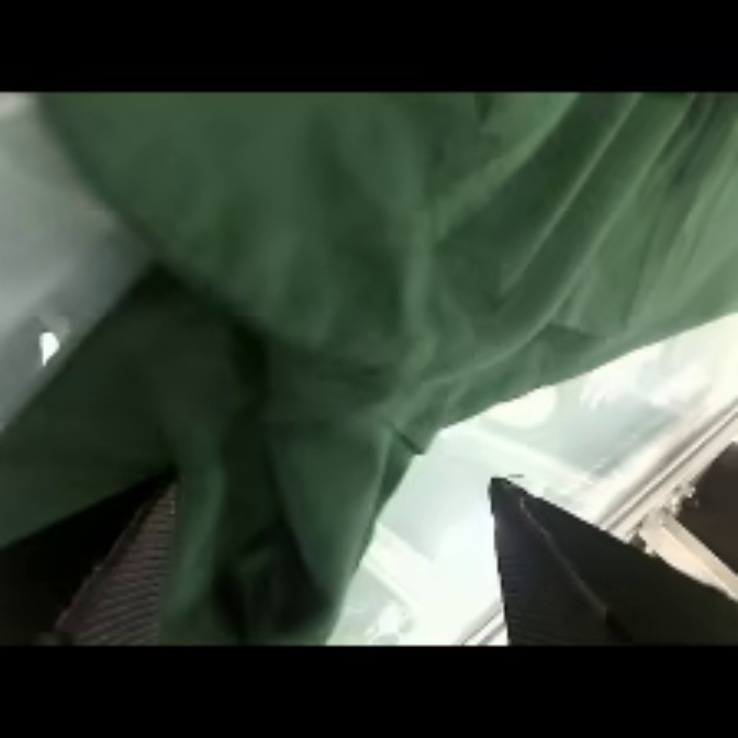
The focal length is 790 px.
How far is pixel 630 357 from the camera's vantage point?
1.241 feet

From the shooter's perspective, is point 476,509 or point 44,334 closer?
point 44,334

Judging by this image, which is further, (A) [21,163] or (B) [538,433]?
(B) [538,433]

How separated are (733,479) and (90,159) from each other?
577 millimetres

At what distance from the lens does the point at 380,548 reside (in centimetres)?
28.0

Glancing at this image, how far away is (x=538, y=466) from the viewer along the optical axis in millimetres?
358

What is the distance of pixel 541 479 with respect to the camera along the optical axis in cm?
37.0

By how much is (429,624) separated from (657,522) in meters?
0.29

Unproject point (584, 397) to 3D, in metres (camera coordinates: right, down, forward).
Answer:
(0.109, 0.007, 0.357)

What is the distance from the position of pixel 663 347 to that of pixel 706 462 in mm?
221

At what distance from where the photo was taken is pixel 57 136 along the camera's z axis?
0.12 m

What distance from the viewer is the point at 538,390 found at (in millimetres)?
315

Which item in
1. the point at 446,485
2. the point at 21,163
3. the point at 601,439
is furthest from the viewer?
the point at 601,439

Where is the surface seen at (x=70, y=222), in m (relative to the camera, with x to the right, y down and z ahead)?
(-0.046, -0.027, 0.132)

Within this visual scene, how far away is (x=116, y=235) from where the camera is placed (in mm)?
140

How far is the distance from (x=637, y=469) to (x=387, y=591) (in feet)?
0.83

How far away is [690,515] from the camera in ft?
1.92

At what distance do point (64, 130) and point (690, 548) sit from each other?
1.869 ft

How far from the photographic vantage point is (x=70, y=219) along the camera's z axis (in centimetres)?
13.2

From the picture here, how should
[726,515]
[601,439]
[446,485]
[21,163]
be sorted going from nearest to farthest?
[21,163] < [446,485] < [601,439] < [726,515]

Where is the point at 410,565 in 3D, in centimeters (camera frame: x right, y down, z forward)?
(2.6, 7.1, 30.6)

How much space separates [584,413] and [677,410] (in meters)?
0.16

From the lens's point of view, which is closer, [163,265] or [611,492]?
[163,265]
